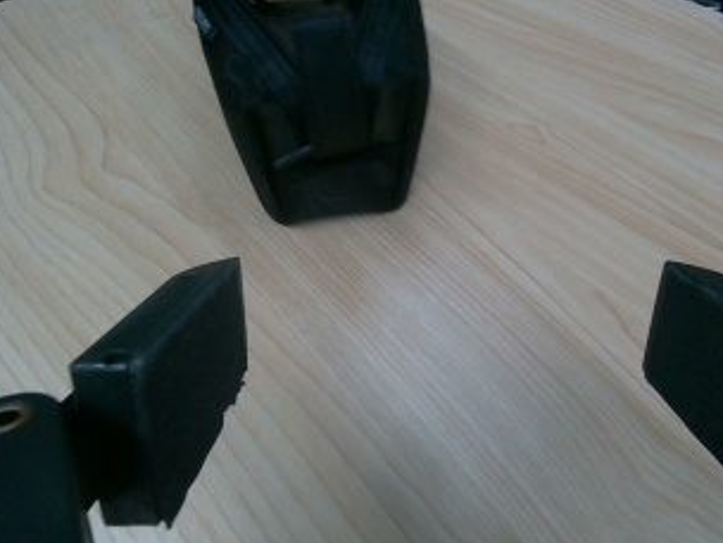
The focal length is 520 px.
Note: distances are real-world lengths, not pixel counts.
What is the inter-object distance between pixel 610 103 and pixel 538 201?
8.9 centimetres

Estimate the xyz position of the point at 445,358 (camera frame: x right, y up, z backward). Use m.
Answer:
(0.029, -0.029, -0.173)

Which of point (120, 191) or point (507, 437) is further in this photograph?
point (120, 191)

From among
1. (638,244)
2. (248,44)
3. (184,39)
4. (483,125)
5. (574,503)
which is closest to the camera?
(574,503)

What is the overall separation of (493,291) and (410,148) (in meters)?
0.062

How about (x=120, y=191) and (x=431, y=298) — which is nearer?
(x=431, y=298)

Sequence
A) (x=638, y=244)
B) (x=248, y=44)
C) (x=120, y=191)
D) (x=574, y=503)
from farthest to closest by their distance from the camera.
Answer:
(x=120, y=191) > (x=638, y=244) > (x=248, y=44) > (x=574, y=503)

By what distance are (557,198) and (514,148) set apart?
1.41 inches

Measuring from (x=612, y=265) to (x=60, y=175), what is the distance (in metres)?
0.238

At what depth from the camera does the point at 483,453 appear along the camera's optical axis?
152 mm

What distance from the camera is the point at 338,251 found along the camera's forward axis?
0.203 metres

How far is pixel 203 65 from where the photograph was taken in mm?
291

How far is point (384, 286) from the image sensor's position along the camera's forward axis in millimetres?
192

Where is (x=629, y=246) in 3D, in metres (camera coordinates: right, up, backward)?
(0.107, 0.010, -0.199)

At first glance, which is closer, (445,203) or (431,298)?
(431,298)

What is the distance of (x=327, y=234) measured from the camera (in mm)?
209

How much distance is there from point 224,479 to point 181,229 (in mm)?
104

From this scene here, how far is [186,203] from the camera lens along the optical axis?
0.223 metres

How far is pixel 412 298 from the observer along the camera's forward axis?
18.8 cm

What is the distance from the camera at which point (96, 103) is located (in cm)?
27.1

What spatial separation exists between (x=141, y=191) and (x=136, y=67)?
104 mm

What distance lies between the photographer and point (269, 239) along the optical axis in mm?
208

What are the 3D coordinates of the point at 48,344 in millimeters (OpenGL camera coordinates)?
(-106, -25, -183)
